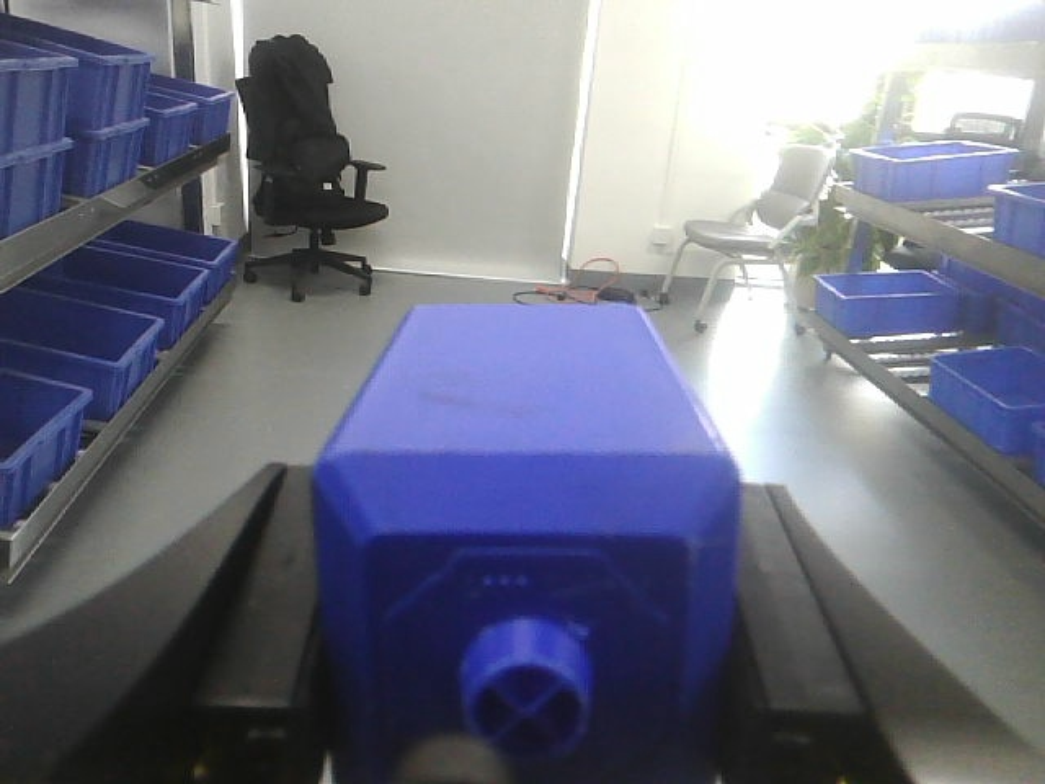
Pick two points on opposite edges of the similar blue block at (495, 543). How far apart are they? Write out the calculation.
True size ~ 4.1 cm
Edge pixels: (317, 543), (737, 543)
Size in pixels = 737 - 317 = 420 px
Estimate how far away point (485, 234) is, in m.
4.01
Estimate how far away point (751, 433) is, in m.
2.60
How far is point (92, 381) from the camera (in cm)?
186.2
